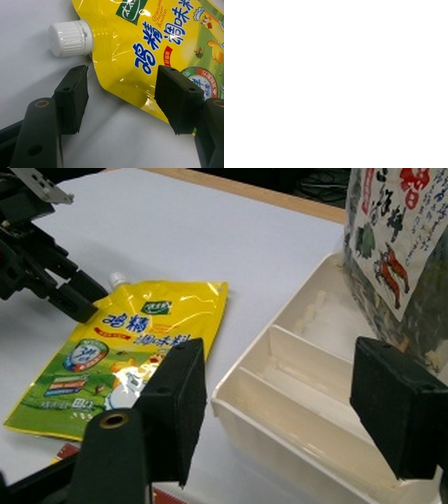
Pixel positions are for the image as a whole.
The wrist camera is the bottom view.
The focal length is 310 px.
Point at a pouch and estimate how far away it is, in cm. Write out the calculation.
Position in the image: (128, 355)
Edge pixels: (3, 422), (222, 281)
Size in the image = sqrt((222 - 3)**2 + (422 - 281)**2) = 260 px
True size ~ 24.2 cm
Distance = focal length * true size / size in the image = 310 * 24.2 / 260 = 28.9 cm
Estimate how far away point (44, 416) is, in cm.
25.6
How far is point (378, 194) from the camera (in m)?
0.210
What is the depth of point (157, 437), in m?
0.072
